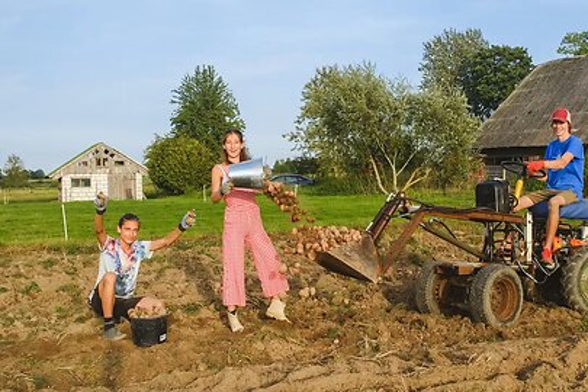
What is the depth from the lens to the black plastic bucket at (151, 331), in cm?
619.5
